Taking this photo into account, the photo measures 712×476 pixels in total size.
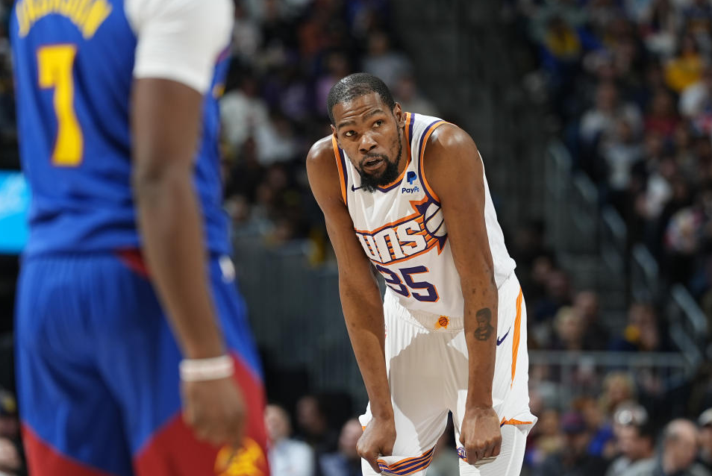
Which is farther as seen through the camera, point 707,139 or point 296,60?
point 296,60

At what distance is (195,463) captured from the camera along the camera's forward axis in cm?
497

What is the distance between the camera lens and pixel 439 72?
27.9 metres

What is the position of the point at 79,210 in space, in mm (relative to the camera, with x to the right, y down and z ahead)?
(-686, -69, 5039)

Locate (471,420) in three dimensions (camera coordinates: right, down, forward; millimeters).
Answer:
(450, 713, 7938)

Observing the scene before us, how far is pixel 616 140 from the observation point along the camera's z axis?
2374 centimetres

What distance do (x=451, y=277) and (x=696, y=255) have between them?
12.9 metres

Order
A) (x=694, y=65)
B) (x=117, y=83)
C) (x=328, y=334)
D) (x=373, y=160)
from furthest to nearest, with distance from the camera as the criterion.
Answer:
(x=694, y=65) > (x=328, y=334) > (x=373, y=160) > (x=117, y=83)

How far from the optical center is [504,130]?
2672 cm

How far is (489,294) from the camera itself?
313 inches

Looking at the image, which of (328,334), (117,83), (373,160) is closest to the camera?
(117,83)

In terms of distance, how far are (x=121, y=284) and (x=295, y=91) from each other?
66.5ft

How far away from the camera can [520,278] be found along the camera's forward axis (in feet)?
72.7

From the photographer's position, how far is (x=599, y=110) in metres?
24.3

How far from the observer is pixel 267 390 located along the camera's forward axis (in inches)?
851

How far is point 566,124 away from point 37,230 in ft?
69.7

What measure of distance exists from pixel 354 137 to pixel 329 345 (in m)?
13.5

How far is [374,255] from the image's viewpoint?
8289 millimetres

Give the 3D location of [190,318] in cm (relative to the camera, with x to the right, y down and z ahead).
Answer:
(-37, 18, 459)

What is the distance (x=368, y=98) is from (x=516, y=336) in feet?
5.27

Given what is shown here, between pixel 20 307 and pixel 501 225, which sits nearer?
pixel 20 307

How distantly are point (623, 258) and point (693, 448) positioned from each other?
8081mm

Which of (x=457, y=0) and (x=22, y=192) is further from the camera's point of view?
(x=457, y=0)
